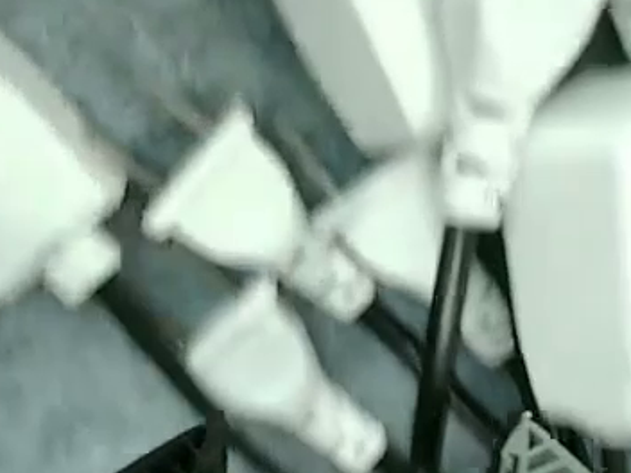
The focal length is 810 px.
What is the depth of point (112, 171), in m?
0.130
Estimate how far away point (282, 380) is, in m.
0.141
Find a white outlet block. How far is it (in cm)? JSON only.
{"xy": [615, 208], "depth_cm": 10.5}
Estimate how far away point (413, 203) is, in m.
0.128
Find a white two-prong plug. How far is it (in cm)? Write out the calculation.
Location: (230, 203)
Edges: (185, 161), (360, 310)
Apparent size = √((360 − 185)² + (310 − 161)²) = 230 px
True size ≈ 4.0 cm
Depth = focal length × true size / apparent size = 810 × 4.0 / 230 = 14.1 cm
